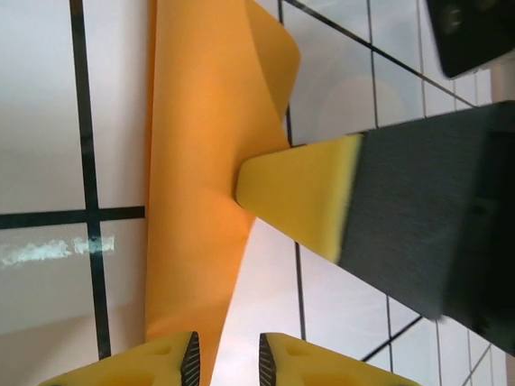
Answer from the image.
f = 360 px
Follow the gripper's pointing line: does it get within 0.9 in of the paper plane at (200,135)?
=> no
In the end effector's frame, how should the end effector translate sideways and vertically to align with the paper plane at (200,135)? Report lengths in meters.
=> left 0.010 m, up 0.043 m
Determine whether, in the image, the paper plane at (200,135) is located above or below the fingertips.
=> above
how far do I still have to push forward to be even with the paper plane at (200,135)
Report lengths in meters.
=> 0.055 m
